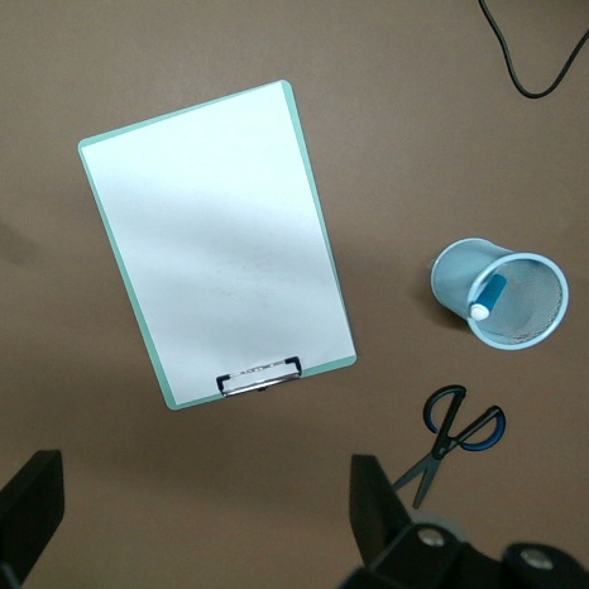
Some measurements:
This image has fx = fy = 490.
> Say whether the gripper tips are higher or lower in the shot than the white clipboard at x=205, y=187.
Lower.
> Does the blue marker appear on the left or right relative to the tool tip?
Right.
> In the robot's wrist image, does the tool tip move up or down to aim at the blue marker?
Up.
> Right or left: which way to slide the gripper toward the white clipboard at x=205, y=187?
Left.
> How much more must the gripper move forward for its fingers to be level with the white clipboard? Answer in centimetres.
36 cm.
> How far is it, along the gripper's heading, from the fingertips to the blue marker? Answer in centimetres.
25 cm.
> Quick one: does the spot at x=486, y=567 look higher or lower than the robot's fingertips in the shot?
Lower.
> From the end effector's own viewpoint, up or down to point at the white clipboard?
Up.
